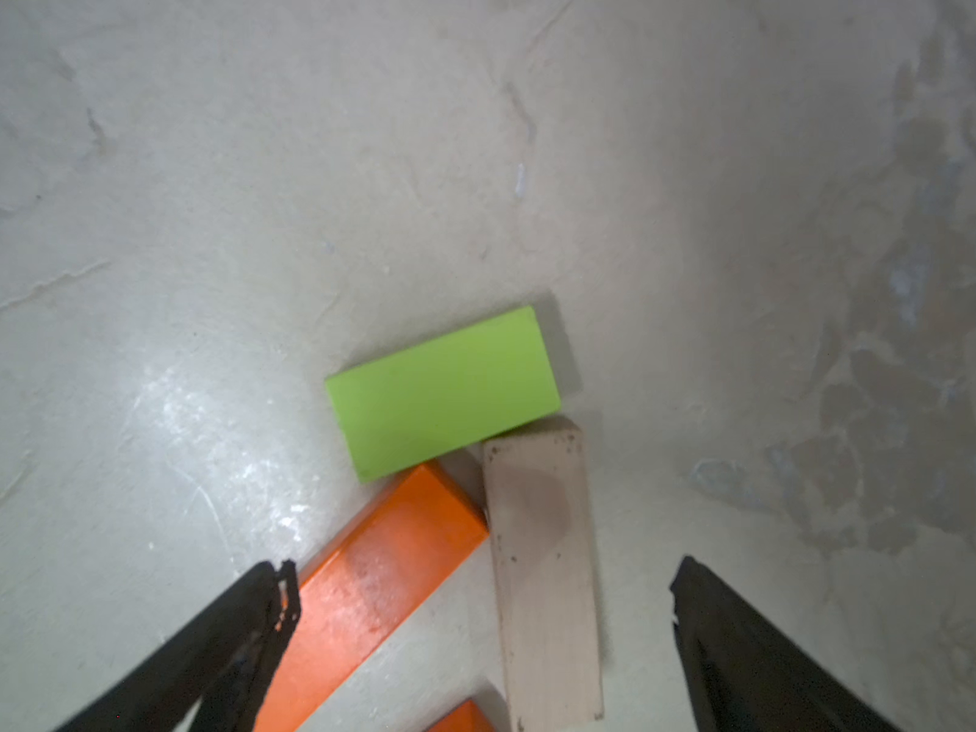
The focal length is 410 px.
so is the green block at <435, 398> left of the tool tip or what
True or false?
true
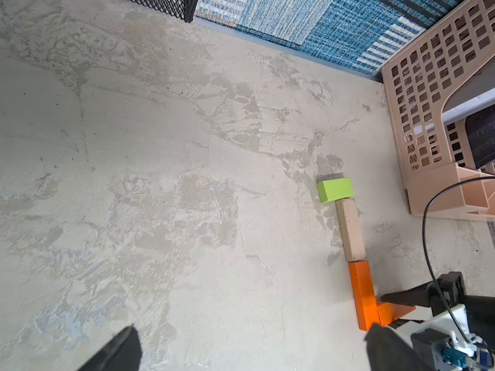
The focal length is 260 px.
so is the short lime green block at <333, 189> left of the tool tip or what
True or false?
false
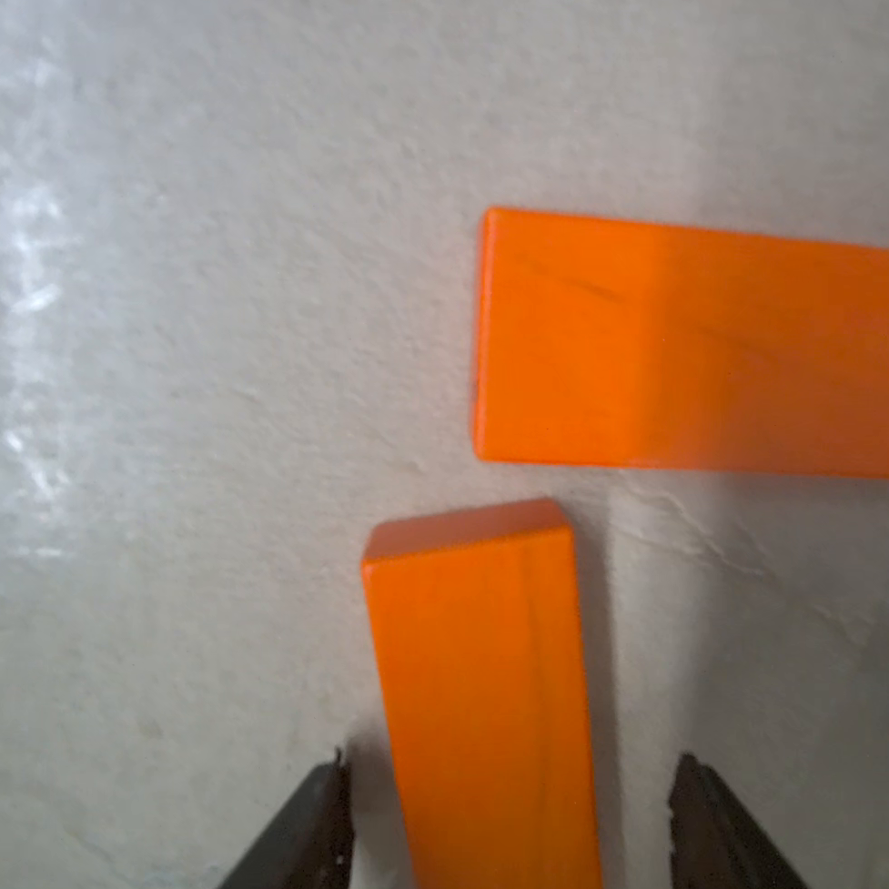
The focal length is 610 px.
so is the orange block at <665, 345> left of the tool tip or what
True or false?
false
